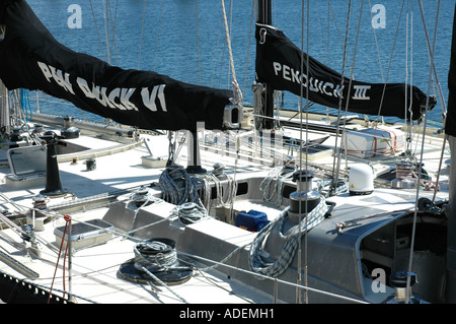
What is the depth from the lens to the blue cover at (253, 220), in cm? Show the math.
Edges: (235, 215), (268, 223)
Actual span across the line of sight ≈ 37.3 cm
Apparent span = sqrt((268 - 235)^2 + (223 - 215)^2) = 34 px
Focal length ≈ 620 px
Distance from the camera = focal length * actual span / apparent span = 620 * 37.3 / 34 = 680.2 cm
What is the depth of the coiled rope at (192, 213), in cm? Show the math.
Edges: (178, 220), (202, 208)
Actual span across the line of sight ≈ 29.5 cm
Apparent span = sqrt((202 - 178)^2 + (220 - 208)^2) = 27 px
Distance from the camera = focal length * actual span / apparent span = 620 * 29.5 / 27 = 677.4 cm
